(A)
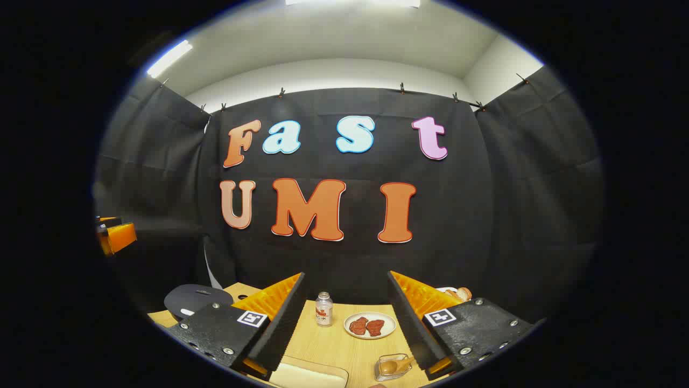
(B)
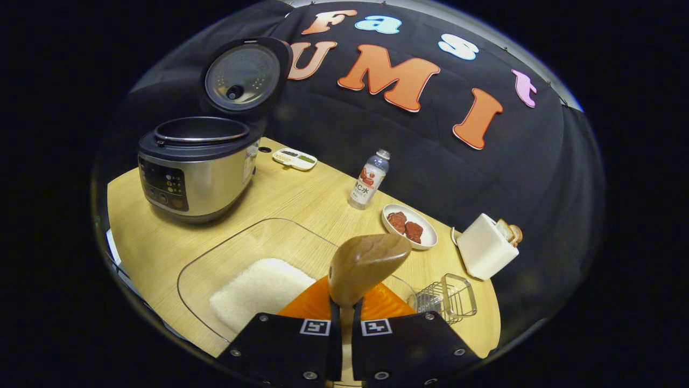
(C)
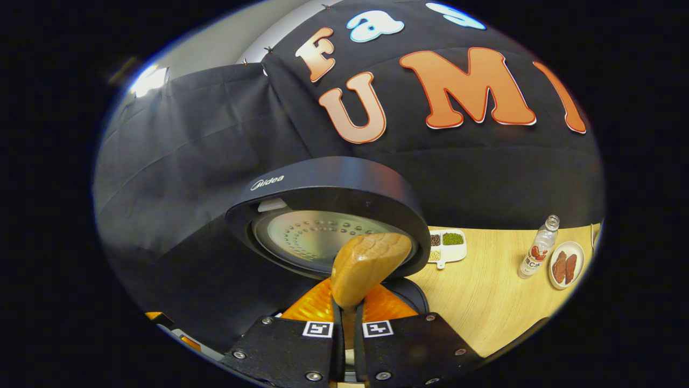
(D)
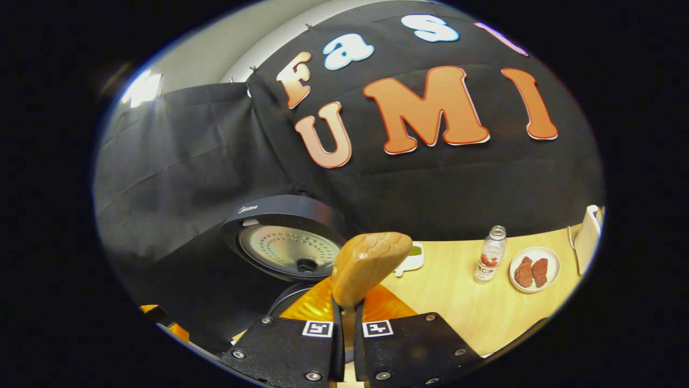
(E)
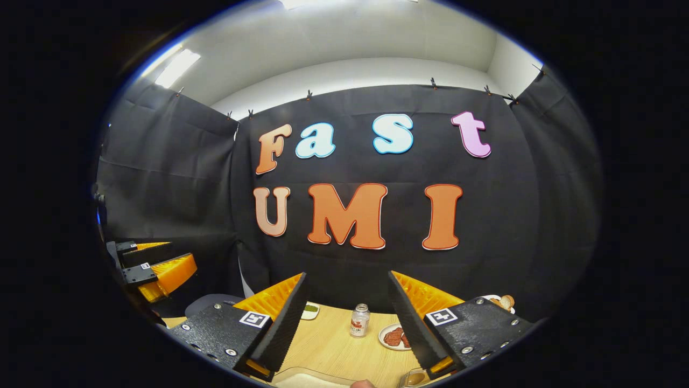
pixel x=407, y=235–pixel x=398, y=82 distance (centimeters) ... 94.0
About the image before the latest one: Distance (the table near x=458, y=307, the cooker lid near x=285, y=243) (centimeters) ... 42.5
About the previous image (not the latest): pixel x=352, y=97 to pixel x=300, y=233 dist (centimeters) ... 57.2
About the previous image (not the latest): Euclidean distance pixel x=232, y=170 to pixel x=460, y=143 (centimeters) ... 105.5
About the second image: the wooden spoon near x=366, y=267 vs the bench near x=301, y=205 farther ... bench
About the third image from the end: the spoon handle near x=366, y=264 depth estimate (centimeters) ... 7.8
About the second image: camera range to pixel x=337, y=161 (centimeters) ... 74.6
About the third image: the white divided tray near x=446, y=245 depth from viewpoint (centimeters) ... 44.7
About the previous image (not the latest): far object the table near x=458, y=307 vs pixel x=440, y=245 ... pixel x=440, y=245
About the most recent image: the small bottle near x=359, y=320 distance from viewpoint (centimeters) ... 40.1
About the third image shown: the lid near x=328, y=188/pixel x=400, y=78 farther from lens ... pixel x=400, y=78
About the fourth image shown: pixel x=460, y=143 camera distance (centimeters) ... 42.6
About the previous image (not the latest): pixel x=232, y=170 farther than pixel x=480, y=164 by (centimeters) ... 38.4
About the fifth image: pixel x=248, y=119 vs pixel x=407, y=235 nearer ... pixel x=407, y=235
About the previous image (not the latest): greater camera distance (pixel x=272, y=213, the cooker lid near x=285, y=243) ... cooker lid near x=285, y=243
